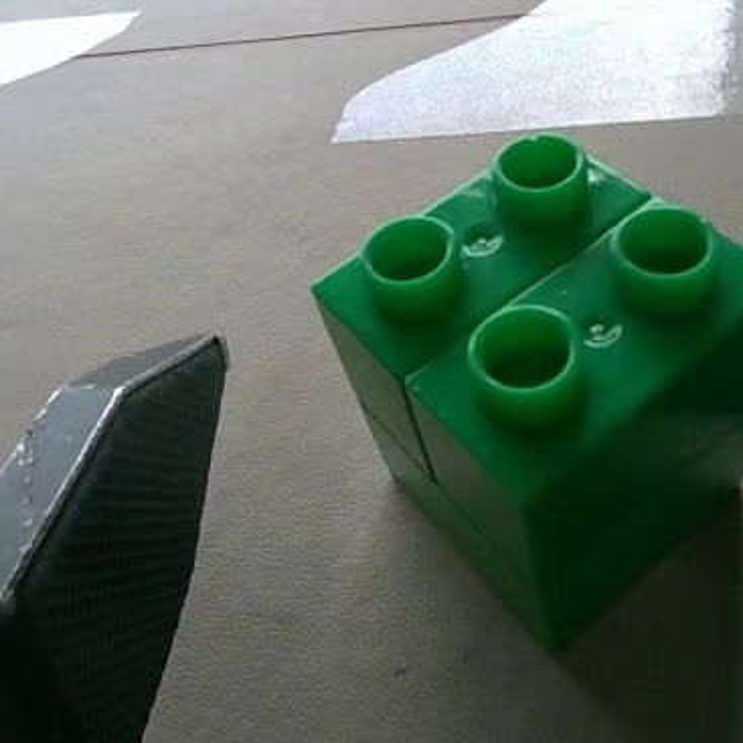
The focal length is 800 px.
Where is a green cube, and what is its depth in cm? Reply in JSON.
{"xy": [434, 272], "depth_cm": 7.5}
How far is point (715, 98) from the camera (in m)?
0.151
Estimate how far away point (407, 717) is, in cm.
8.9
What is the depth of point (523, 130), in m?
0.157
